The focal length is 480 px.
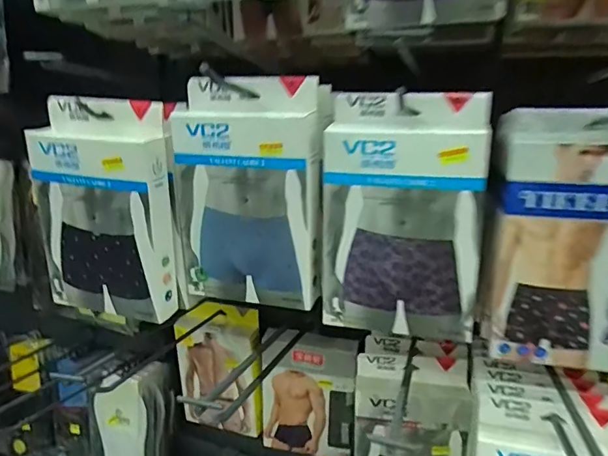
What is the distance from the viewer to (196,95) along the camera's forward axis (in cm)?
44.9

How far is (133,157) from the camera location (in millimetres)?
408

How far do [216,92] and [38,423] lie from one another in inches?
29.49

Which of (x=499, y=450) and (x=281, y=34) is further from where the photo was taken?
(x=281, y=34)

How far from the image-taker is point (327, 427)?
73.4 cm

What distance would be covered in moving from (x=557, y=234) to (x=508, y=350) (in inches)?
4.38

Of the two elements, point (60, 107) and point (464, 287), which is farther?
point (60, 107)

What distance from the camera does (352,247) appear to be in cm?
41.5

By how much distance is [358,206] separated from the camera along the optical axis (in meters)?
0.409

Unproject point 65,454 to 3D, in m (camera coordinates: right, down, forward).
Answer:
(-0.429, 0.407, 0.859)

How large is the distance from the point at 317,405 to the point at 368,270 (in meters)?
0.379

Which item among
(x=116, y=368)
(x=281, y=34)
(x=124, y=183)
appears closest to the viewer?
(x=124, y=183)

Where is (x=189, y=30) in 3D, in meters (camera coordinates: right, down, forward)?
(-0.130, -0.225, 0.543)

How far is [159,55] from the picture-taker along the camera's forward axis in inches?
24.36

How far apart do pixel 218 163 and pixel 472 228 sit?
0.225m

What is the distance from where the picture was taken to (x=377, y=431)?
57.8 cm

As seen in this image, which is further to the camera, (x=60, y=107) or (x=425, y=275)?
(x=60, y=107)

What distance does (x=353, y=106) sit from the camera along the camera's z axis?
418 millimetres

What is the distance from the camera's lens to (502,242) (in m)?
0.399

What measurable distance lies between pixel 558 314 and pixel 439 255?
109mm

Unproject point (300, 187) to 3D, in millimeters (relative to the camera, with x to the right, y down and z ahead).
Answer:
(-3, -35, 415)

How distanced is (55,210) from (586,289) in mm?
476

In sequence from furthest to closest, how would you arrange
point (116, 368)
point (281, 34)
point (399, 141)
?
point (116, 368) → point (281, 34) → point (399, 141)
